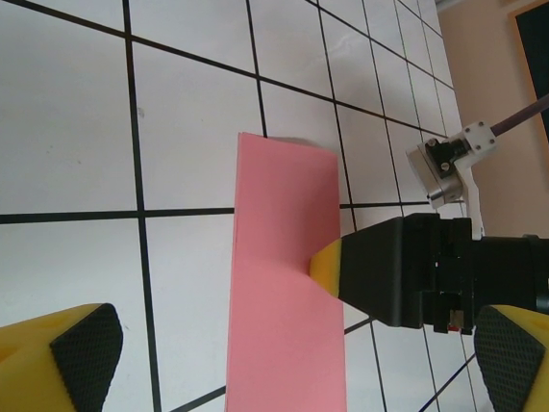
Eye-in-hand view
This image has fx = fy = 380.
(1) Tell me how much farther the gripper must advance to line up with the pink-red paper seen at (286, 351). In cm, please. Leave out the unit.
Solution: 10.6
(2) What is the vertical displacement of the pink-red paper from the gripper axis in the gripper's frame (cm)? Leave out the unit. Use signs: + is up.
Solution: -13.8
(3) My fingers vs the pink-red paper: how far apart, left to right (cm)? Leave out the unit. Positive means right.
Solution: -0.6
